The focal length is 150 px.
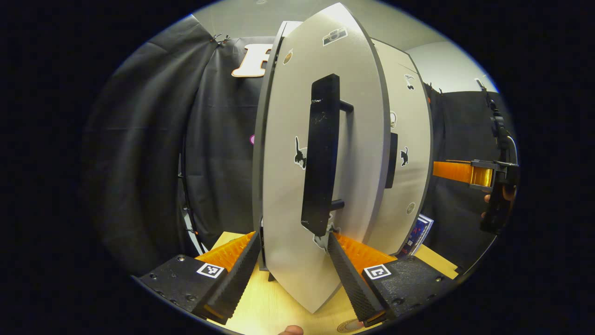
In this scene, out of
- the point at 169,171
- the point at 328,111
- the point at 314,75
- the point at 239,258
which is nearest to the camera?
the point at 239,258

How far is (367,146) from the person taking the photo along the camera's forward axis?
111 mm

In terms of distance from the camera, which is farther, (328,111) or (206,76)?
(206,76)

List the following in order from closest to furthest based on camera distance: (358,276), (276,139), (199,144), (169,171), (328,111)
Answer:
(358,276) → (328,111) → (276,139) → (169,171) → (199,144)

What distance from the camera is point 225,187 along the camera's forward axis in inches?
24.81

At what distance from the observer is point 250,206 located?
663 millimetres

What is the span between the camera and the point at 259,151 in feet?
0.935

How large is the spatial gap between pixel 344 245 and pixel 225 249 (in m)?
0.100

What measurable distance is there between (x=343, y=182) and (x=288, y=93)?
187 millimetres

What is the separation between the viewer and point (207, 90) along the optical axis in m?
0.508

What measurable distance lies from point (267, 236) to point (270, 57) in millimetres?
486

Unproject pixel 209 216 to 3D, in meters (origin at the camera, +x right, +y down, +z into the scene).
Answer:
(-0.430, 0.262, 0.607)

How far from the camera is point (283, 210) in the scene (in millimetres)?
236

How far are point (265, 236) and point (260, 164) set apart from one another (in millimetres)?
193

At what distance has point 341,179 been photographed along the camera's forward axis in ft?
0.444

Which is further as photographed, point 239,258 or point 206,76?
point 206,76

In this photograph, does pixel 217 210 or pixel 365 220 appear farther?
pixel 217 210

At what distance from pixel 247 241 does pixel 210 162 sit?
1.944 ft

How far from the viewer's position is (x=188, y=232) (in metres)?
0.560

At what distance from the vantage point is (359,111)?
11.5cm

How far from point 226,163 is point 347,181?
603mm

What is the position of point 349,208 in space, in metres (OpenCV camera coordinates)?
(0.048, 0.041, 0.127)

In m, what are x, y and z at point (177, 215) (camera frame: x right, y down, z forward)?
(-0.510, 0.223, 0.456)
